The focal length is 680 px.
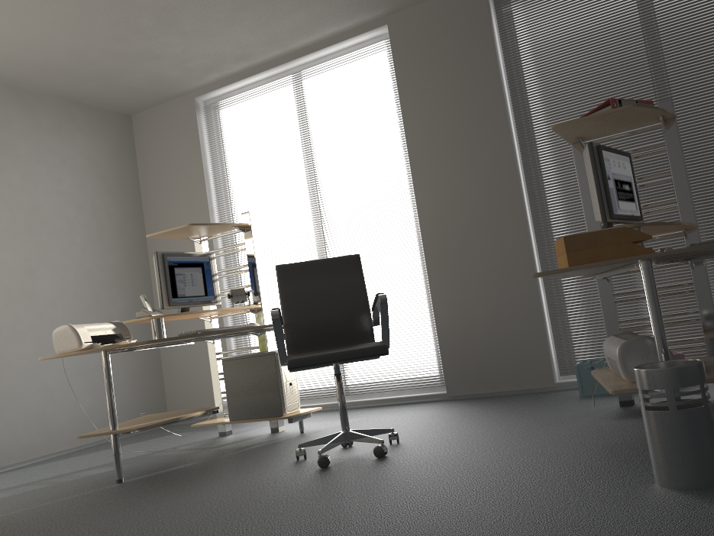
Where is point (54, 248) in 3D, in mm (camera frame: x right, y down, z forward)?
(-2483, -160, 5579)

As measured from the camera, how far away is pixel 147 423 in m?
3.80

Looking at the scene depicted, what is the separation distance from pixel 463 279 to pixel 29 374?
3.37 m

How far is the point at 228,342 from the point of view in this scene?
6046mm

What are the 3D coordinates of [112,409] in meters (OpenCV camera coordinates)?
(-1.33, 0.77, 3.69)

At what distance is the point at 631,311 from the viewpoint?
448cm

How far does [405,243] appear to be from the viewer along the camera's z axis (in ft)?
17.7

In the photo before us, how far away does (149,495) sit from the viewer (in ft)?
10.5

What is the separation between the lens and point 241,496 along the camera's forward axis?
2.88 metres

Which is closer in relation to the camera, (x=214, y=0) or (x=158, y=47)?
(x=214, y=0)

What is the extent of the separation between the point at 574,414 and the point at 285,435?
74.1 inches

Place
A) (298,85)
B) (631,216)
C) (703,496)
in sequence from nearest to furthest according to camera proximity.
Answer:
(703,496) < (631,216) < (298,85)

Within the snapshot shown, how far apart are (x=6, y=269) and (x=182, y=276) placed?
165cm

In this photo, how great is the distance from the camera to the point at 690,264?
342 cm

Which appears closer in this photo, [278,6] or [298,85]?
[278,6]

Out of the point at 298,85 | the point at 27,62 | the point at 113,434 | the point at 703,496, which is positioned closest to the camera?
the point at 703,496

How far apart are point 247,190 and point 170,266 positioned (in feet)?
6.09

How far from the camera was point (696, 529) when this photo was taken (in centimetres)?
172

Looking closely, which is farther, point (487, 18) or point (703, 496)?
point (487, 18)

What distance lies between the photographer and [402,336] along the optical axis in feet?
17.7

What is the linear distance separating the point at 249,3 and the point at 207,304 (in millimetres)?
2131

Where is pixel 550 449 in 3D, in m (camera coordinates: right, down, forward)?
(0.82, 0.77, 2.88)

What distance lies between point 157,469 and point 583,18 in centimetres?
401
